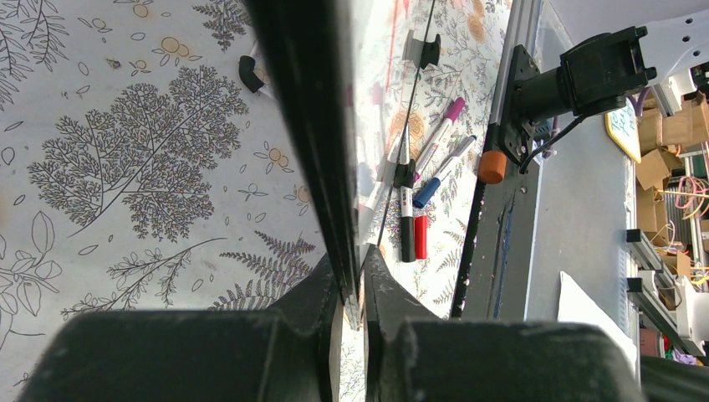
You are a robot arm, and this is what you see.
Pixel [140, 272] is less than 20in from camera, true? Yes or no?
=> yes
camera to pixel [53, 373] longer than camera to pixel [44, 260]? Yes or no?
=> no
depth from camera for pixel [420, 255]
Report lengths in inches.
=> 13.2
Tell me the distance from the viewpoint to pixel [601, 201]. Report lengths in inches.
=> 27.2
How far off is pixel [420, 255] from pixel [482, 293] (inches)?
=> 4.6
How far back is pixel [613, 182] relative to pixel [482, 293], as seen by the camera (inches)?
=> 14.1
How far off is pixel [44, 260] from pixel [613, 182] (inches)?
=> 36.0
